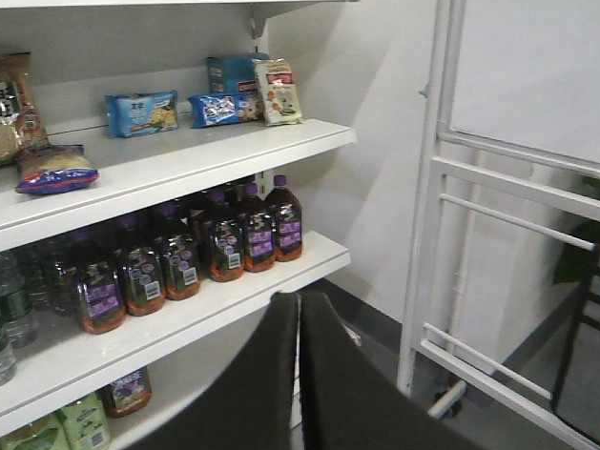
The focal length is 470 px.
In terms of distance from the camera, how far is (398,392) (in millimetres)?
73

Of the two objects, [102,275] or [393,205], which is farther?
[393,205]

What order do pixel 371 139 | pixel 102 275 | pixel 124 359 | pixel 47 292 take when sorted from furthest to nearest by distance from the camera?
pixel 371 139, pixel 47 292, pixel 102 275, pixel 124 359

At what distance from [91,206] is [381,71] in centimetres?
77.9

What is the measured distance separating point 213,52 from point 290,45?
0.961 ft

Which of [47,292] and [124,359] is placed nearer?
[124,359]

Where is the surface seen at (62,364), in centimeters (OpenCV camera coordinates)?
(-37.4, 22.0, 75.0)

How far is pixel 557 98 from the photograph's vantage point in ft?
1.90

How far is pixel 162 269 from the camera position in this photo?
3.053 feet

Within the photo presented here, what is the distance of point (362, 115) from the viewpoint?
4.095 feet

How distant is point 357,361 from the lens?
84mm

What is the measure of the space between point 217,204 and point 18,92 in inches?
16.42

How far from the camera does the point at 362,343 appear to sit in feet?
4.73

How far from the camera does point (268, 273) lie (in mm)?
1056

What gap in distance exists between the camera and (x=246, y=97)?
3.609 feet

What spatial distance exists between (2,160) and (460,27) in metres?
0.79

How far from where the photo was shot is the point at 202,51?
1131 mm

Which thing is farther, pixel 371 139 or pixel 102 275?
pixel 371 139

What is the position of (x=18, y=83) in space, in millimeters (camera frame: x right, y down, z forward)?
(-505, -255, 837)

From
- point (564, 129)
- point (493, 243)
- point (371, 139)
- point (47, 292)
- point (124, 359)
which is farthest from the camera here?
point (371, 139)

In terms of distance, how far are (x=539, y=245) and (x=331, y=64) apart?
70.3cm

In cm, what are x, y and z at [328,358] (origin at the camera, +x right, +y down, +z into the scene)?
(0.5, 2.4, 8.5)
